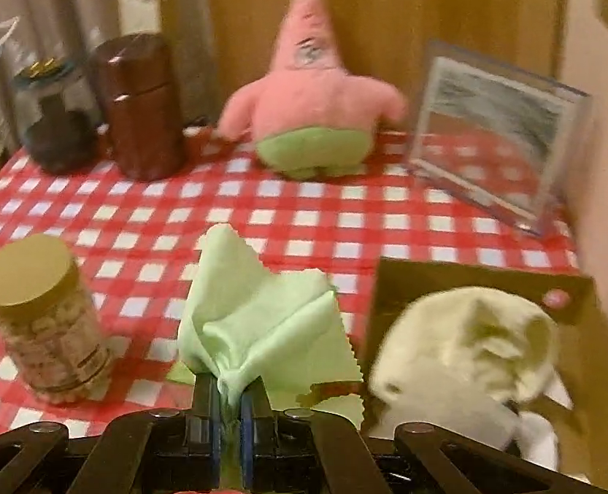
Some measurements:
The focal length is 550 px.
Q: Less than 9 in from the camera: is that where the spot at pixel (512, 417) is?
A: no
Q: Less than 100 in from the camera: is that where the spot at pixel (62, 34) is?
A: yes
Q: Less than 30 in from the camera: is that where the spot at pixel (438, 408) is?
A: yes
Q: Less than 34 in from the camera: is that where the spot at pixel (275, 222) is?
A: yes
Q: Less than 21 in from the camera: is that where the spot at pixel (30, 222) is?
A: no
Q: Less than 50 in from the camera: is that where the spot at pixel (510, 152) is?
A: yes
